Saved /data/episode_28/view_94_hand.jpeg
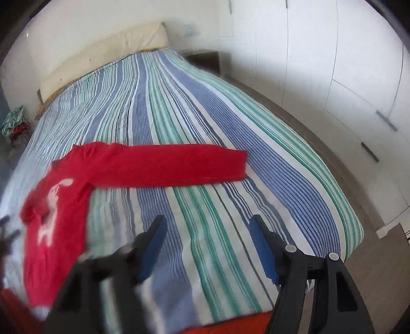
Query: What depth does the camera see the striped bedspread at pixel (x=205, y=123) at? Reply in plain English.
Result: Around 35.3 centimetres.
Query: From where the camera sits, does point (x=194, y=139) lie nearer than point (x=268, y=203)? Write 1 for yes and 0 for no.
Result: 0
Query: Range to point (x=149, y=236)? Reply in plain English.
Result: Around 8.5 centimetres.
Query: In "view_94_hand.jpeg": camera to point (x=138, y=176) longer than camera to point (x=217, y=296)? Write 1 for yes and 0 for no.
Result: 1
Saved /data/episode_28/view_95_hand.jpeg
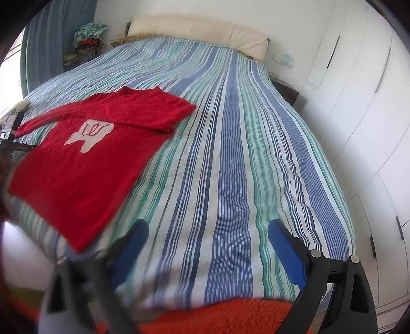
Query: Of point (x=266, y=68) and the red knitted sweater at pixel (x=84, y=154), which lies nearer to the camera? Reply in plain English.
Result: Pretty sure it's the red knitted sweater at pixel (x=84, y=154).
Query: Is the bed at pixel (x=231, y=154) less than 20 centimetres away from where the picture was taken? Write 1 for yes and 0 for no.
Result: 0
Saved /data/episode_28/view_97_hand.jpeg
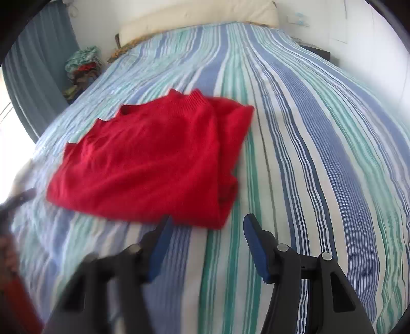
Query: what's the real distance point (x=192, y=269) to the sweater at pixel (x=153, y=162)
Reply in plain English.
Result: Roughly 12.8 centimetres.
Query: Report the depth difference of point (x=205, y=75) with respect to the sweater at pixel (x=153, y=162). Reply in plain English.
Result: Around 16.3 centimetres, I think.
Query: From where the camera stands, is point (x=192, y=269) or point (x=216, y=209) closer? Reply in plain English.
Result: That would be point (x=192, y=269).
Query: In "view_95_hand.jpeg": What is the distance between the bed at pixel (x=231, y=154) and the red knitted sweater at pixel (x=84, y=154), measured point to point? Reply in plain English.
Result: They're about 29.7 centimetres apart.
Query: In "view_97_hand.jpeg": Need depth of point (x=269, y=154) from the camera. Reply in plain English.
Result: About 16.9 centimetres from the camera.
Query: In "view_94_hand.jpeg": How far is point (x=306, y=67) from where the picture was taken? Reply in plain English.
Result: That's 68.2 centimetres.
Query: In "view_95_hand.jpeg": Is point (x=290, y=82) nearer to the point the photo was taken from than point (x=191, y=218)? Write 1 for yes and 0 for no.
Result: 0
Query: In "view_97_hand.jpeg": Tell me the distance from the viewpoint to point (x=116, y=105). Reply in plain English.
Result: Depth: 38.0 centimetres.
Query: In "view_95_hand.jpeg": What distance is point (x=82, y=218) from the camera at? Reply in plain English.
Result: Roughly 16.3 centimetres from the viewpoint.
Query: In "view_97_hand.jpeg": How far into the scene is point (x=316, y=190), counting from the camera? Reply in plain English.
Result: The depth is 13.1 centimetres.
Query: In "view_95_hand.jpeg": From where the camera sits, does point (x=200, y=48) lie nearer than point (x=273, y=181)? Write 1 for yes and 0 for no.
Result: 0
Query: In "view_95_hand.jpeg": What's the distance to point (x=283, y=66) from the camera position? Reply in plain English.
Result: Looks like 144.1 centimetres.
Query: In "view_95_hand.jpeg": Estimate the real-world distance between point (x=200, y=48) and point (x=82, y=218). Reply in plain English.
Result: ~166.4 centimetres
